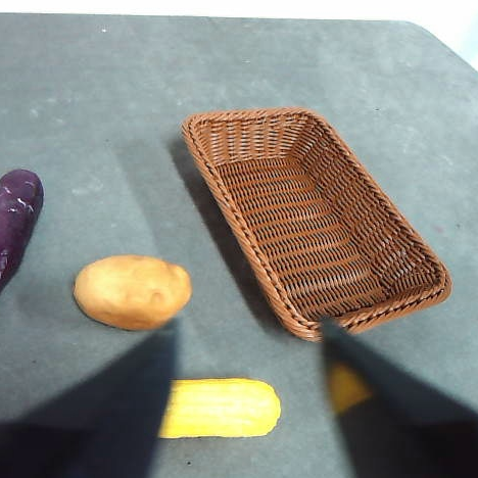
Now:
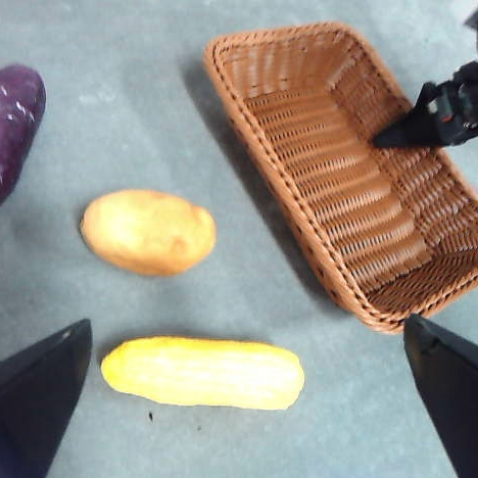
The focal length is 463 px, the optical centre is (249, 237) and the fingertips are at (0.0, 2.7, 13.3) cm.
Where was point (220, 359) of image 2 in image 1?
[199, 393]
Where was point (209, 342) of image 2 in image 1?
[190, 381]
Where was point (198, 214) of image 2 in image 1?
[173, 270]
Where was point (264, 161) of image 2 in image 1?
[229, 218]
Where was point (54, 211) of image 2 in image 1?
[53, 285]
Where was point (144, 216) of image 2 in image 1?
[125, 275]
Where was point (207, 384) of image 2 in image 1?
[190, 416]
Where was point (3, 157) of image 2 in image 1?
[8, 242]
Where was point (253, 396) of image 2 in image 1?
[234, 425]
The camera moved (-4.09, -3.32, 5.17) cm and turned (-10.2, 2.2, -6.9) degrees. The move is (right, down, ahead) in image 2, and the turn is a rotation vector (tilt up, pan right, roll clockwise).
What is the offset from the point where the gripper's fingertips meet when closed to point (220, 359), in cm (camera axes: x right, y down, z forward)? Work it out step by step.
Same point in image 1: (199, 393)
Lens distortion: small
With the camera's turn undone = (199, 393) rotated by (10.2, -2.2, 6.9) degrees = (170, 298)
Disparity in y = 298 - 359 = -61 px
Pixels from centre = 298 - 237 = 61 px
Depth = (focal length * move down - pixels from centre * move ahead) / disparity = (463 * (-3.32) - 61 * 5.17) / (-61) = (-1537.16 - 315.37) / (-61) = -1852.53 / (-61) = 30.4 cm
Right of the camera = (x - centre x) * depth / focal length = (220 - 249) * 30.4 / 463 = -1.9 cm
Down from the camera = (y - centre y) * depth / focal length = (359 - 237) * 30.4 / 463 = 8.0 cm
Offset = (right, down, depth) - fingertips = (-1.9, 8.0, 30.4) - (0.0, 2.7, 13.3) = (-1.9, 5.3, 17.1) cm
Between the fingers? no
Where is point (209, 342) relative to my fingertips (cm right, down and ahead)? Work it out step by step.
Same point in image 1: (190, 381)
Lens distortion: small
With the camera's turn undone = (190, 381) rotated by (10.2, -2.2, 6.9) degrees = (163, 286)
Disparity in y = 286 - 342 = -56 px
Pixels from centre = 286 - 237 = 49 px
Depth = (focal length * move down - pixels from centre * move ahead) / disparity = (463 * (-3.32) - 49 * 5.17) / (-56) = (-1537.16 - 253.33) / (-56) = -1790.49 / (-56) = 32.0 cm
Right of the camera = (x - centre x) * depth / focal length = (209 - 249) * 32.0 / 463 = -2.8 cm
Down from the camera = (y - centre y) * depth / focal length = (342 - 237) * 32.0 / 463 = 7.3 cm
Offset = (right, down, depth) - fingertips = (-2.8, 7.3, 32.0) - (0.0, 2.7, 13.3) = (-2.8, 4.6, 18.7) cm
Between the fingers? no
